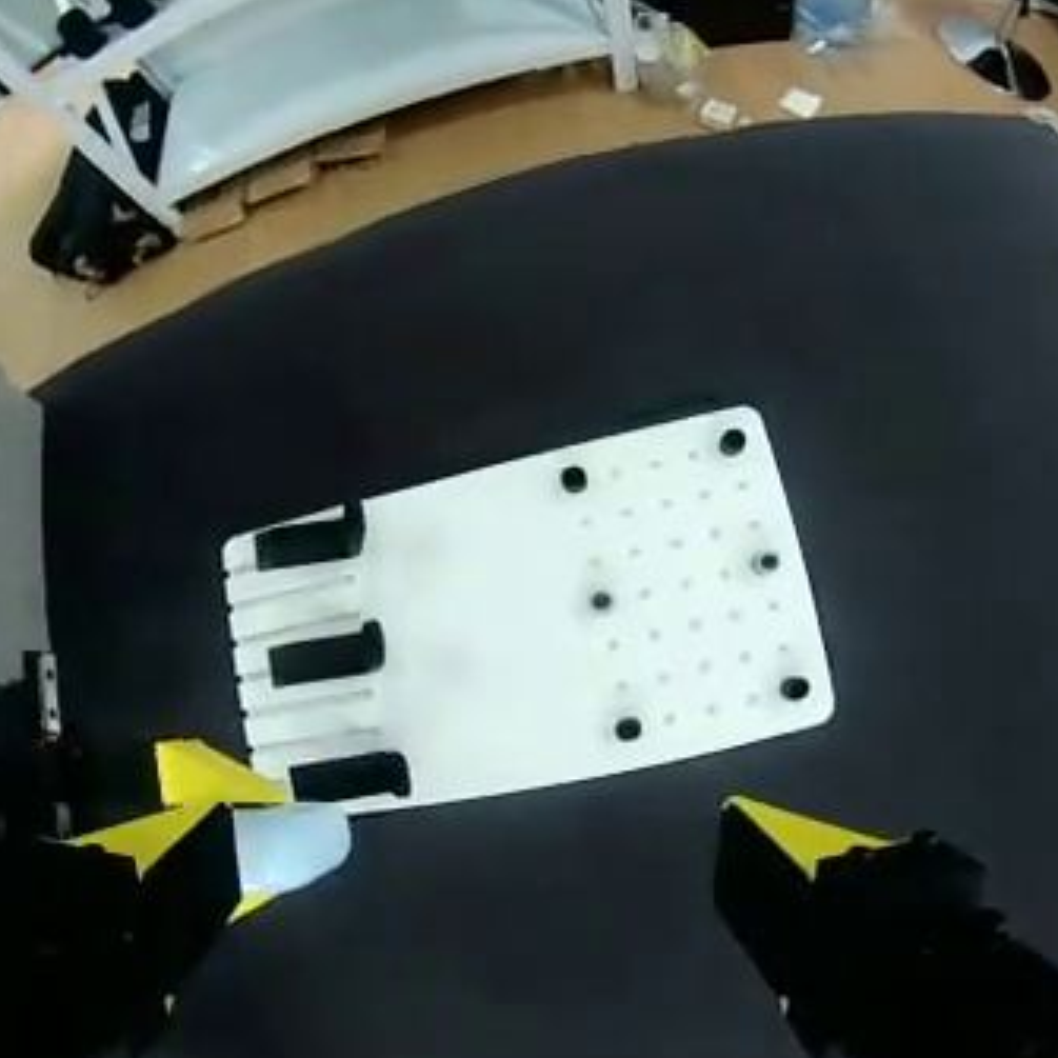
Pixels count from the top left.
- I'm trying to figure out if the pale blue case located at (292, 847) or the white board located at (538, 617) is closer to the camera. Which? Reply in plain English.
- For the pale blue case located at (292, 847) versus the white board located at (538, 617), closer to the camera is the pale blue case.
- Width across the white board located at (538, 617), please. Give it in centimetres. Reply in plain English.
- The estimated width of the white board located at (538, 617) is 15.9 cm.
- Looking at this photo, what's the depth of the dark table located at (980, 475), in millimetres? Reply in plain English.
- The distance between the lens and the dark table located at (980, 475) is 286 mm.
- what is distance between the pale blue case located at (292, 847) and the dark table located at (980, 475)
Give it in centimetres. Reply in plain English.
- In the real scene, the pale blue case located at (292, 847) and the dark table located at (980, 475) are separated by 35.9 cm, point to point.
